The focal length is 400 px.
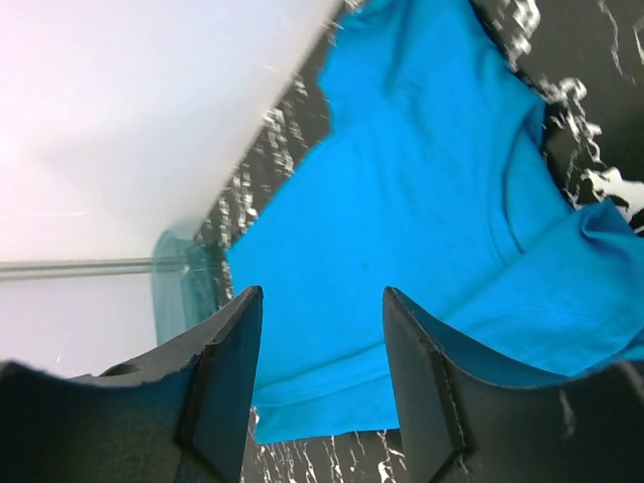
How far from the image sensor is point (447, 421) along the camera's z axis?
2.89 inches

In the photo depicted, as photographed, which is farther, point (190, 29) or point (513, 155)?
point (190, 29)

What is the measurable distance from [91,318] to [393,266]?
29.75 inches

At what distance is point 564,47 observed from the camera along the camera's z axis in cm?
26.4

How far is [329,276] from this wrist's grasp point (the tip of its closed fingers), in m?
0.334

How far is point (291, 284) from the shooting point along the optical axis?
0.559 m

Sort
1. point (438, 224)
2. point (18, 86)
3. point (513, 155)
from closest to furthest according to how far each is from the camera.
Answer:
point (513, 155), point (438, 224), point (18, 86)

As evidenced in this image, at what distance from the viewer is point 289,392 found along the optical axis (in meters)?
0.561

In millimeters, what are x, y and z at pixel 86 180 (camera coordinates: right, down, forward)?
(-388, -105, 631)

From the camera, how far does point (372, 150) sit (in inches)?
16.29

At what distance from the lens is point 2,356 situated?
745mm

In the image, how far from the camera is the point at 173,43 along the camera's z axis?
17.96 inches

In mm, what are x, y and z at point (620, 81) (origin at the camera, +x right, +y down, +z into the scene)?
(180, -101, 239)

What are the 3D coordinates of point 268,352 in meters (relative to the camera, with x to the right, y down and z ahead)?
(-0.091, 0.169, 0.622)

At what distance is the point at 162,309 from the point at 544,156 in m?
0.877

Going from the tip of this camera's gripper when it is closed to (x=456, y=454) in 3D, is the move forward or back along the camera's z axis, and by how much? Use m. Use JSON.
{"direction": "back", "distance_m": 0.081}

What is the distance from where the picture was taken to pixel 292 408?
1.847 feet

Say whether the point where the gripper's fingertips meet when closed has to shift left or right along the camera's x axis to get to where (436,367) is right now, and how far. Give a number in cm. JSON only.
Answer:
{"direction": "right", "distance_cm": 2.4}

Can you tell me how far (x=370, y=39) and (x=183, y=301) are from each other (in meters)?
0.648

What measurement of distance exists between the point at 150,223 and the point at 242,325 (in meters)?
0.787

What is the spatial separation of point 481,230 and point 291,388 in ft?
1.198

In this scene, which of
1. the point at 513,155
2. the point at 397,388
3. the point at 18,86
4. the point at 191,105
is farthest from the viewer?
the point at 191,105

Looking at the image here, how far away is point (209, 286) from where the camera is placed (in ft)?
2.721

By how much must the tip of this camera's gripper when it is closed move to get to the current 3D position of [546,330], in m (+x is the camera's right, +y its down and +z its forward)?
(0.155, 0.039, 0.122)

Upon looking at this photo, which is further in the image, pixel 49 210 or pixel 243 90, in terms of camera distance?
pixel 49 210

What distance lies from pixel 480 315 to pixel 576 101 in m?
0.167
